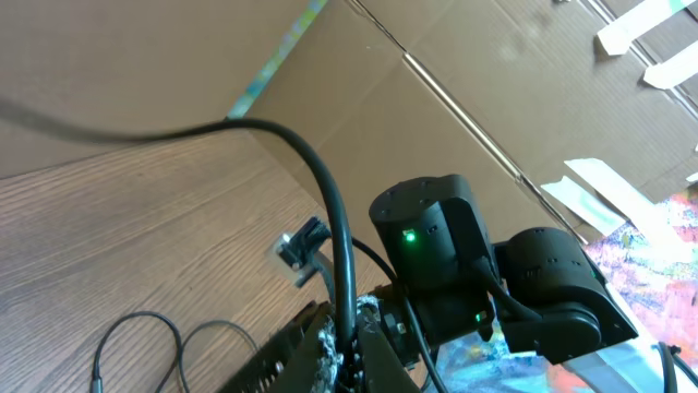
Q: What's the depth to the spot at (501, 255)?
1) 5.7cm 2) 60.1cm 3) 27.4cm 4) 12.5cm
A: 3
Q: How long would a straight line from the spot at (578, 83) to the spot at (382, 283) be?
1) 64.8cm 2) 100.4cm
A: 1
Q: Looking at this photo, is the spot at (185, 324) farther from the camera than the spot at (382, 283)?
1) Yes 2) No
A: 2
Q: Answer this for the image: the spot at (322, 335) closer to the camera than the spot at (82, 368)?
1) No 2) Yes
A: 2
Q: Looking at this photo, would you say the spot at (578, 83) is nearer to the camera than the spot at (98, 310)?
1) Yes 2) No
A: 2
